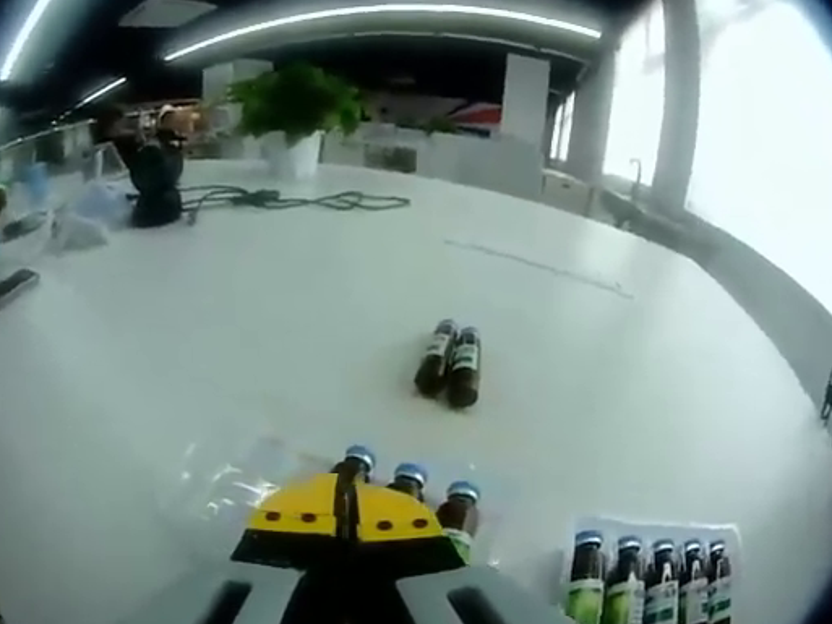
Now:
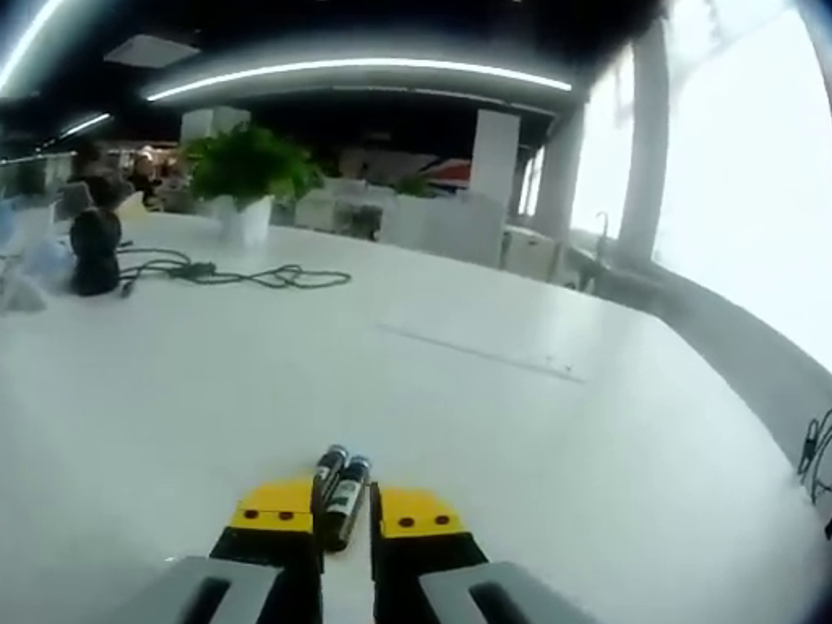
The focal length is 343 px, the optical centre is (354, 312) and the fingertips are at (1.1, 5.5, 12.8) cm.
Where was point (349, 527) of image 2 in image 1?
[476, 382]
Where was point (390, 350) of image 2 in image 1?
[464, 259]
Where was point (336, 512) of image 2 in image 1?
[463, 368]
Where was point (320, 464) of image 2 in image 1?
[437, 333]
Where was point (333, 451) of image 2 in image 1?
[444, 324]
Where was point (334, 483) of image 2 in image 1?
[454, 348]
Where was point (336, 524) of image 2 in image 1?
[463, 378]
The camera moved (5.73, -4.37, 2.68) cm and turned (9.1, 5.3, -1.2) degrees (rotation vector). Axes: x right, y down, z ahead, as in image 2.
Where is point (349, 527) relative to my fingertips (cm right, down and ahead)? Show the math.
Match in image 1: (476, 382)
Lens distortion: too large to triangulate
Depth by eye ≈ 16.1 cm
Right of the camera ≈ -0.3 cm
Down from the camera ≈ 11.8 cm
Offset = (right, down, depth) - fingertips = (-0.3, 11.8, 16.1) - (1.1, 5.5, 12.8) = (-1.4, 6.3, 3.3) cm
Between the fingers? no
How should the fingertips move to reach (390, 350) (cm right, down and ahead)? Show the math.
Match in image 1: (464, 259)
Lens distortion: too large to triangulate
Depth by eye ≈ 39.4 cm
Right of the camera = (x - centre x) × depth / focal length = (390 - 354) × 39.4 / 343 = 4.1 cm
Down from the camera = (y - centre y) × depth / focal length = (350 - 312) × 39.4 / 343 = 4.4 cm
Offset = (right, down, depth) - fingertips = (4.1, 4.4, 39.4) - (1.1, 5.5, 12.8) = (3.0, -1.1, 26.6) cm
Between the fingers? no
